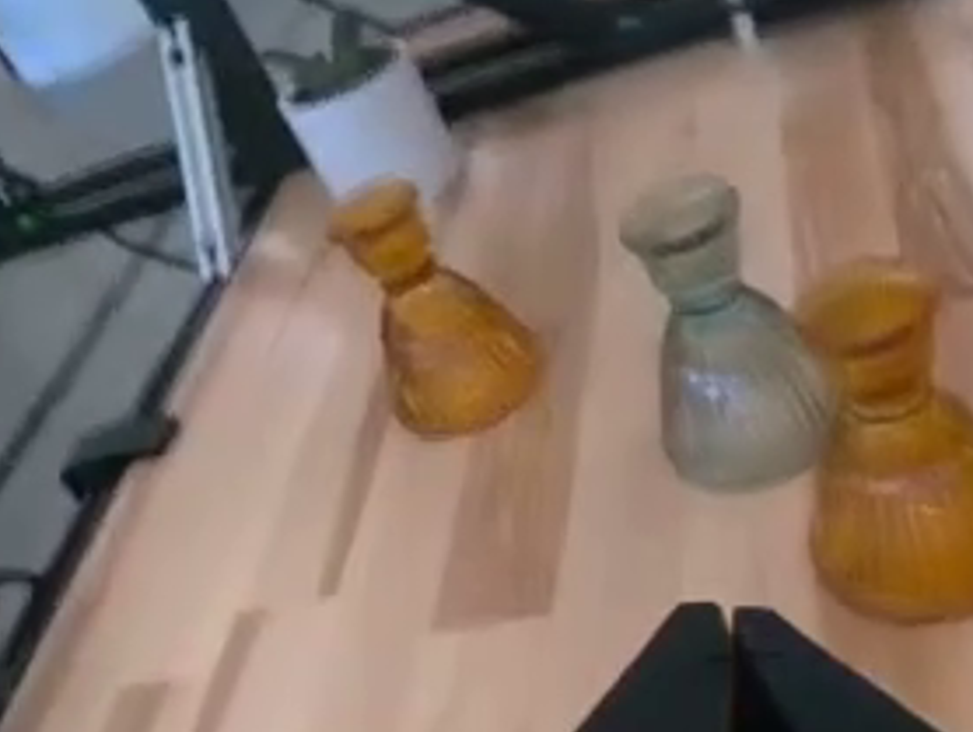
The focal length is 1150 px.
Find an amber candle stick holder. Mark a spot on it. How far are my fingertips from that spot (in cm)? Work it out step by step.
Where the fingertips would meet: pixel (731, 654), depth ≈ 10.9 cm
Amber candle stick holder: pixel (925, 502), depth ≈ 30.9 cm
Ahead = object depth - fingertip depth = 30.9 - 10.9 = 20.0 cm
Right of the fingertips ≈ 7.2 cm
Down from the fingertips ≈ -0.7 cm
Straight-line distance = √(ahead² + right² + down²) = √(20.0² + 7.2² + (-0.7)²) = 21.3 cm
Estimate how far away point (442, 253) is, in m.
0.569
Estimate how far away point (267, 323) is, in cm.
57.9
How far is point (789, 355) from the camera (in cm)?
37.6
